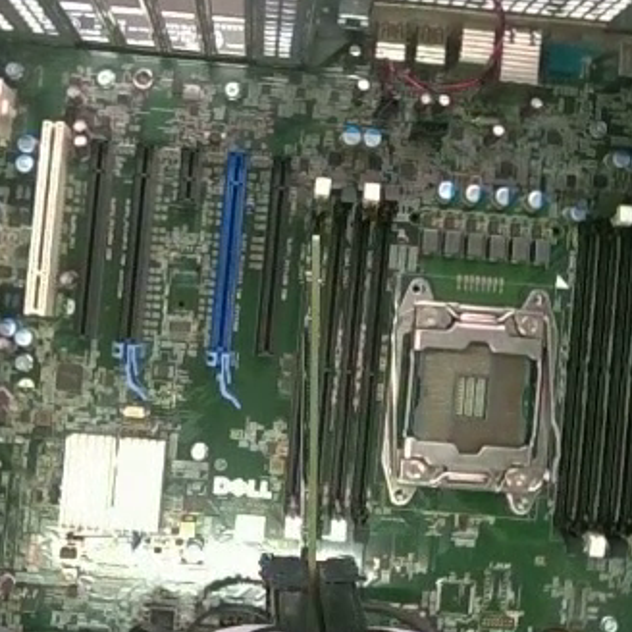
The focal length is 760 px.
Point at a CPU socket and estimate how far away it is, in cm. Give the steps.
Pixel: (469, 405)
Opposite edges: (466, 488), (479, 307)
Span in the image = sqrt((479 - 466)^2 + (488 - 307)^2) = 181 px
Actual span: about 8.2 cm
Depth = focal length * actual span / span in the image = 760 * 8.2 / 181 = 34.4 cm
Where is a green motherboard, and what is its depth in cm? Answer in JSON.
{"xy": [164, 189], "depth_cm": 34.7}
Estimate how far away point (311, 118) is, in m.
0.350
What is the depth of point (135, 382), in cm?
34.3
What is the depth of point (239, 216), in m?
0.342
